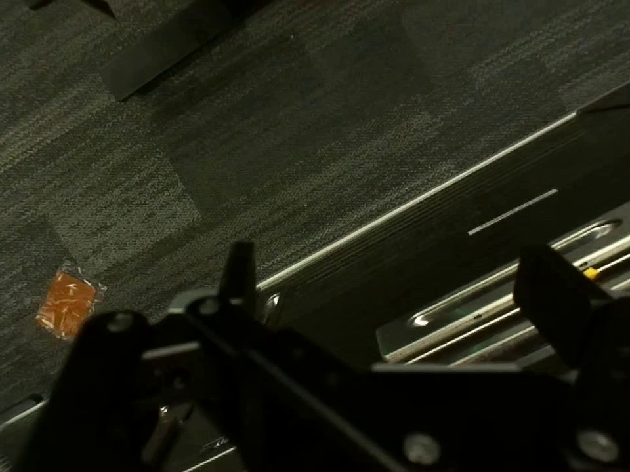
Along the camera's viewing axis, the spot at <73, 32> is 36.8 inches out.
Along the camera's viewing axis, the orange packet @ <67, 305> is 41.6 inches out.
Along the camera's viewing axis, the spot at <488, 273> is 15.3 inches out.
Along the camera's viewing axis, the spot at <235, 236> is 39.3 inches out.
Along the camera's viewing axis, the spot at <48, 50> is 37.2 inches out.
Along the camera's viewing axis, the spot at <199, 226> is 39.4 inches out.
